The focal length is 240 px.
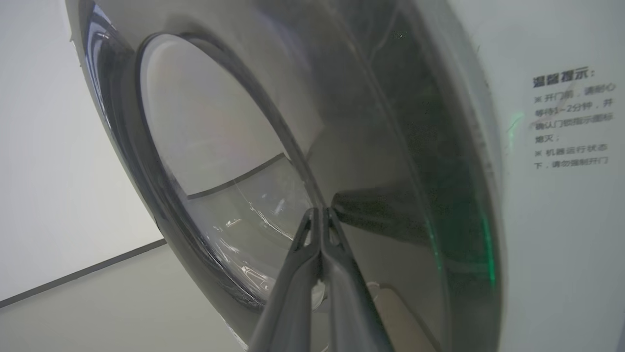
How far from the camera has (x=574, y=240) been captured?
0.091 metres

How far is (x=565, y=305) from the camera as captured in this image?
10.2 centimetres

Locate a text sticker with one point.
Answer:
(572,122)

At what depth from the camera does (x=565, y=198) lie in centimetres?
8.9

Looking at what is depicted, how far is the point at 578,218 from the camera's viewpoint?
0.089 m

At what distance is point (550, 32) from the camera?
7.6cm
